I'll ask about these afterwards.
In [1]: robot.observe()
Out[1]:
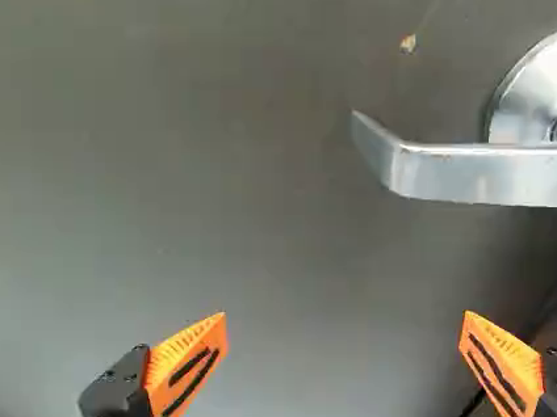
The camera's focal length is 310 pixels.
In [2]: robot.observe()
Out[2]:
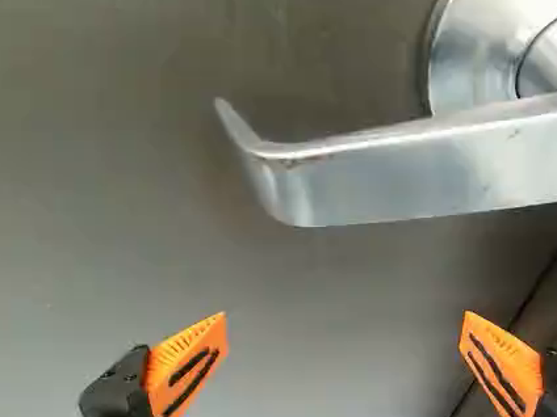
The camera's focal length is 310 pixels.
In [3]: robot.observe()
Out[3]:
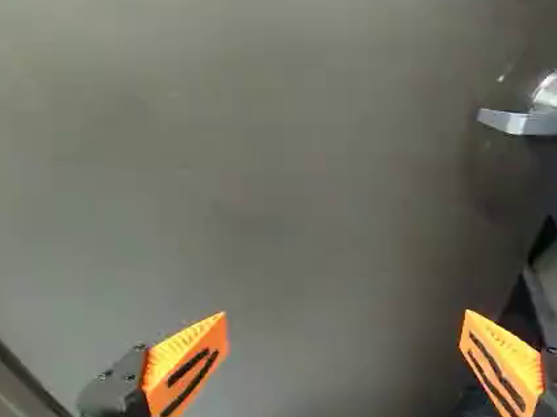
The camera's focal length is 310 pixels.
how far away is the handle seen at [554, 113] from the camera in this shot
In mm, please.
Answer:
313 mm
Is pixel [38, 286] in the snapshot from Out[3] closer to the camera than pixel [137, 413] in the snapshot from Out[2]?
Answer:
no
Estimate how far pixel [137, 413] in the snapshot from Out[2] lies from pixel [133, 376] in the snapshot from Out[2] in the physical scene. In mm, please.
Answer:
13 mm
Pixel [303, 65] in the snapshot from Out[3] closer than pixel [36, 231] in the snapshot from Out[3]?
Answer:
yes
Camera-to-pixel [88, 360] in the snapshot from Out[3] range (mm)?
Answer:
556 mm
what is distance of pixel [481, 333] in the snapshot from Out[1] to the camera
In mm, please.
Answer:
136 mm
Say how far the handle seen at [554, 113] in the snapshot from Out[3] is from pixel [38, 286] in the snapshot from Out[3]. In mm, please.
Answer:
680 mm
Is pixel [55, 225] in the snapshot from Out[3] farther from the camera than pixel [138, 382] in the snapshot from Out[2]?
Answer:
yes
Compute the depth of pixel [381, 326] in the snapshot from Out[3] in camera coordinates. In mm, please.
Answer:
557 mm
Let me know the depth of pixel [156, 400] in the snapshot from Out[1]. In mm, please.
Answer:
125 mm
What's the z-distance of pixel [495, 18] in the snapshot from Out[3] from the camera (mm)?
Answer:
318 mm
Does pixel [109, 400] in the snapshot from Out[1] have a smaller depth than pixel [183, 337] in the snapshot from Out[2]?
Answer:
yes
